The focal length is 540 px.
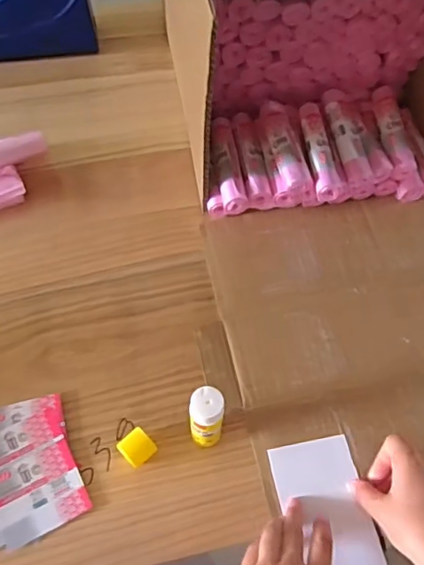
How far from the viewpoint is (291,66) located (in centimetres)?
64.9

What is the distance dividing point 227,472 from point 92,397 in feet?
0.515

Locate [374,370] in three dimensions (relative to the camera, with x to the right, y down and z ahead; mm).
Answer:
(175, 95, 575)

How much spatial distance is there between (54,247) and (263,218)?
256 mm

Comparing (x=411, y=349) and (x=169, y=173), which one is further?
(x=169, y=173)

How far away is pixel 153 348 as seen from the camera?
576 mm

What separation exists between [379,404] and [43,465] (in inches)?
13.55

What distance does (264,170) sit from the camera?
2.093 feet

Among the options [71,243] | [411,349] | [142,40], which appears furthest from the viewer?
[142,40]

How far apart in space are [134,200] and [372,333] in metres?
0.336

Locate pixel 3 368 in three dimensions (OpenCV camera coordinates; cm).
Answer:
(-21.4, 8.9, 55.1)

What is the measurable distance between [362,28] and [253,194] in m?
0.216

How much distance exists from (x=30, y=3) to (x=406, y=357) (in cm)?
62.8

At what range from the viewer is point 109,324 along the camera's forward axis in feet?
1.946

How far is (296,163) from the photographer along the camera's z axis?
606 mm

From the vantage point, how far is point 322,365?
1.874ft

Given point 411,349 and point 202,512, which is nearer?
point 202,512

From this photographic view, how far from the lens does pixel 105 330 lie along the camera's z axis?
0.588m

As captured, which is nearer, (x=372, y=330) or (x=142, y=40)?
(x=372, y=330)

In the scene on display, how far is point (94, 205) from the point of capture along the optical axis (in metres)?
0.690

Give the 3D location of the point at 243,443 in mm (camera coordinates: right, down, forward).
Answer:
(32, 163, 530)

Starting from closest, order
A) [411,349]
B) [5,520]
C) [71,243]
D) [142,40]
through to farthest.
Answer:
[5,520], [411,349], [71,243], [142,40]

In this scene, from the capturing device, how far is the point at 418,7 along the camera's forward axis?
0.630 meters
